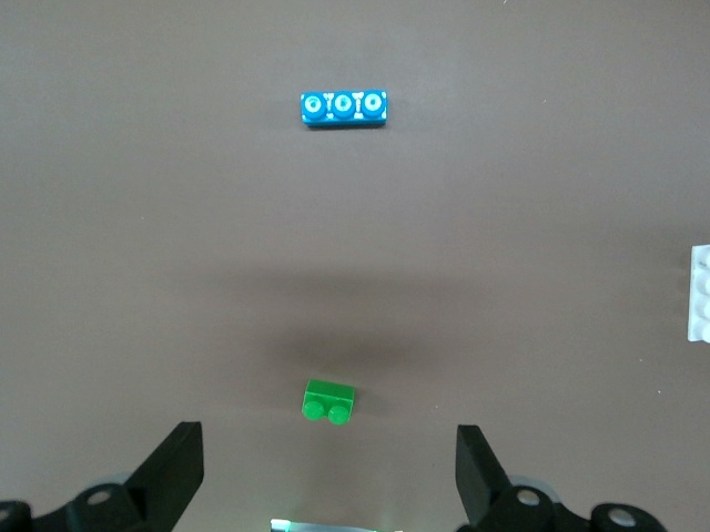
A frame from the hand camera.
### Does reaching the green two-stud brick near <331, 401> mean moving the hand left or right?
Left, no doubt.

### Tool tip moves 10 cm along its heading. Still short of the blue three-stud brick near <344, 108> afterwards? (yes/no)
Yes.

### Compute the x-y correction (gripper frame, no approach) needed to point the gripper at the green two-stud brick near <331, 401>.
Shift 2.5 cm to the left and 13.8 cm down.

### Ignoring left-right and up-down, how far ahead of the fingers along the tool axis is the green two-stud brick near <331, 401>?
Around 37.3 cm to go.

